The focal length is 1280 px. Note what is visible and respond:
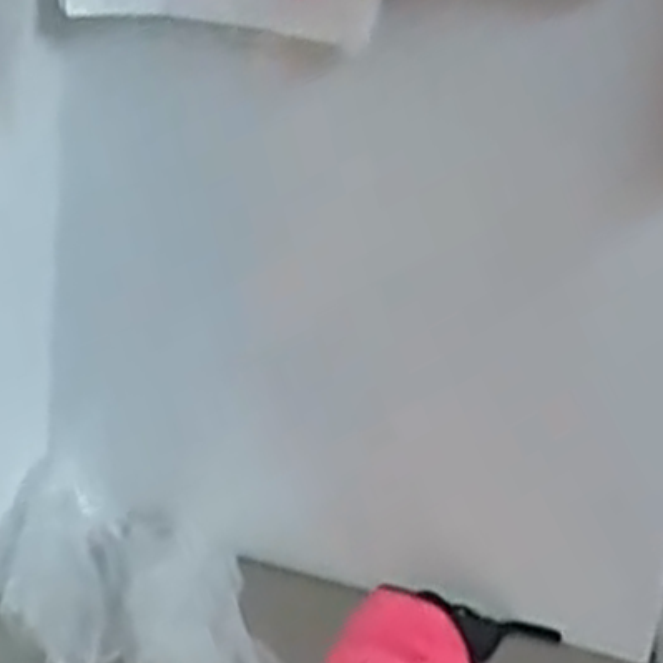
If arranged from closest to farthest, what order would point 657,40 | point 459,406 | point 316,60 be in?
point 657,40
point 316,60
point 459,406

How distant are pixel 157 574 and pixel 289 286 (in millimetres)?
284

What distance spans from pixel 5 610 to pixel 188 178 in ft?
1.352

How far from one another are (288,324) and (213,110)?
0.712 feet

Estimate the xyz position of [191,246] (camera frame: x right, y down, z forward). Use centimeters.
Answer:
(-13.4, -8.1, 121.8)

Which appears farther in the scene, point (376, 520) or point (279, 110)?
point (376, 520)

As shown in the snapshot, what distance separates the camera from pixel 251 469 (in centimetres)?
128.1

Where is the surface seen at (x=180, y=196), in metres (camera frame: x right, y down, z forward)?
(-0.143, -0.127, 1.199)

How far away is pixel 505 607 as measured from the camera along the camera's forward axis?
1.255m

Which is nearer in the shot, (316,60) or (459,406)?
(316,60)

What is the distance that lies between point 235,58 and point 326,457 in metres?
0.398

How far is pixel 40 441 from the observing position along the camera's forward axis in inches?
48.31

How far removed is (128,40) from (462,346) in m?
0.405

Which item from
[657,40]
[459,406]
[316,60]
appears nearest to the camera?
[657,40]

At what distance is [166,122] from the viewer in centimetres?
116.0

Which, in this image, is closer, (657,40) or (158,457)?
(657,40)

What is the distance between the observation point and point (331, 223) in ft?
3.792

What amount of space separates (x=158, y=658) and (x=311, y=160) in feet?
1.443

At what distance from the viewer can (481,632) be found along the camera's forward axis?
118.4 centimetres

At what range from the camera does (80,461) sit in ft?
4.217

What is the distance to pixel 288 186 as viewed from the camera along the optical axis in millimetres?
1156

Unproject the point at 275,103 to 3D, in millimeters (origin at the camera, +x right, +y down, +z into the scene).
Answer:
(-50, -201, 1117)

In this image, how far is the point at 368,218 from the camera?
3.720 ft
